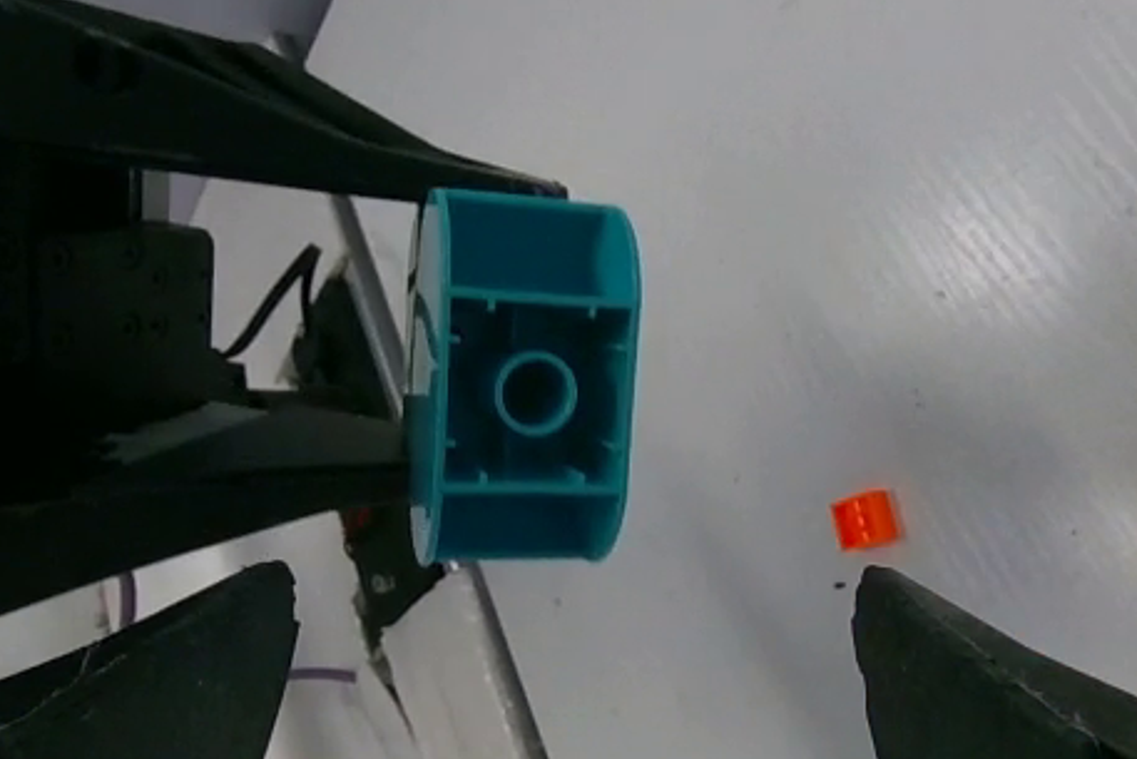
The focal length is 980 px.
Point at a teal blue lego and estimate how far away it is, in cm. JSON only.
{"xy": [523, 282], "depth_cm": 15.8}
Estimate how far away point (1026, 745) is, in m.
0.09
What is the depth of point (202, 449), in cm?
18.1
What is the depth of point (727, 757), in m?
0.36
